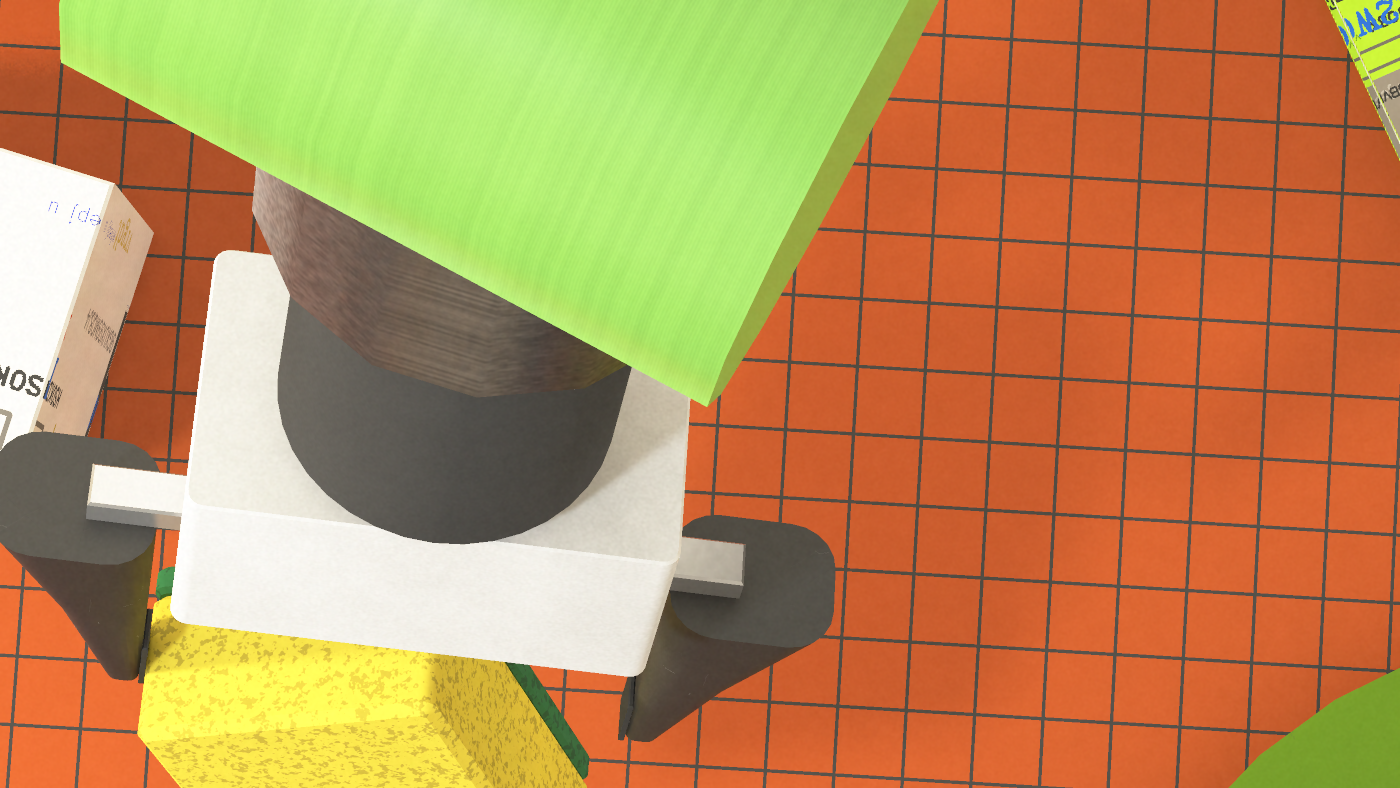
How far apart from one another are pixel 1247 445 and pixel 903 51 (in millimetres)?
388

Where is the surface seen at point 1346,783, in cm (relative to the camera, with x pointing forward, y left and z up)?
(108.7, -14.7, -8.9)

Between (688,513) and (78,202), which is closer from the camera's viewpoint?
(78,202)

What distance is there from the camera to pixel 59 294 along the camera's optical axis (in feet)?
3.381

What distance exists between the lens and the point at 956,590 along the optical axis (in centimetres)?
110.4

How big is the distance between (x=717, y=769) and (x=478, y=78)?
44.2 centimetres

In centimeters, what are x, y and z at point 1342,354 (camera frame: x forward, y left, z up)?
(111.1, -14.9, 0.9)

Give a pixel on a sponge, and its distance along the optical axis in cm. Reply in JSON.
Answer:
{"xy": [343, 714], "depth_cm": 90.4}

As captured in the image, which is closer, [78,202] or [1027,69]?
[78,202]

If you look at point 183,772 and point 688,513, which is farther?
point 688,513

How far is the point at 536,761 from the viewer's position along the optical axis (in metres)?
0.956

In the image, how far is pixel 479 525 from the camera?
81.8cm

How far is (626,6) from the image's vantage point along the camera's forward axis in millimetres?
673

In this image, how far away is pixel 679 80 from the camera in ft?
2.211

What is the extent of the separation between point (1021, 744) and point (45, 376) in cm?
24.2

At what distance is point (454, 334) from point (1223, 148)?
40.3 centimetres

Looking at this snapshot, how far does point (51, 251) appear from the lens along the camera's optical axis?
1.031 m

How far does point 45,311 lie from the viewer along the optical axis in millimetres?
1030
